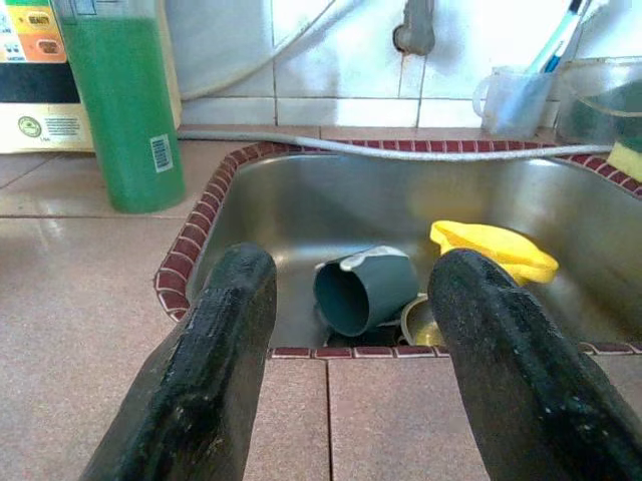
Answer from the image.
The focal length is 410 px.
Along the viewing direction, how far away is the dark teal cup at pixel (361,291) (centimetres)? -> The dark teal cup at pixel (361,291) sits about 41.8 centimetres away.
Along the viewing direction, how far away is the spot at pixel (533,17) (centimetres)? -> The spot at pixel (533,17) sits about 50.0 centimetres away.
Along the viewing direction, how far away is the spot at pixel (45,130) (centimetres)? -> The spot at pixel (45,130) sits about 36.5 centimetres away.
